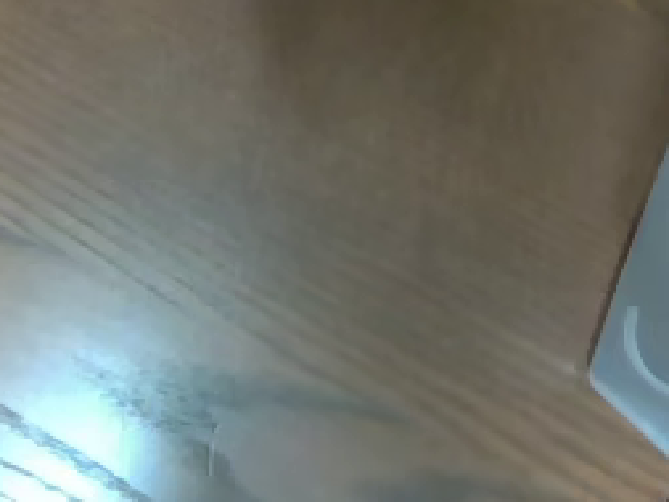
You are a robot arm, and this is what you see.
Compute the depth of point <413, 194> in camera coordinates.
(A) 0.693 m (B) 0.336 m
(B)
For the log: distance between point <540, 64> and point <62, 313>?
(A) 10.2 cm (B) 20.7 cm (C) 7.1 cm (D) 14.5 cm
(B)
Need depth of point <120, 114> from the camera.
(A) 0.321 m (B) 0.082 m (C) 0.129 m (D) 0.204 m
(A)
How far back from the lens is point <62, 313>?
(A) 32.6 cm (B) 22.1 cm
(A)
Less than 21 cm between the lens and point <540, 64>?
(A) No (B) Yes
(A)
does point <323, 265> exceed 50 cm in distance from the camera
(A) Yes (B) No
(B)
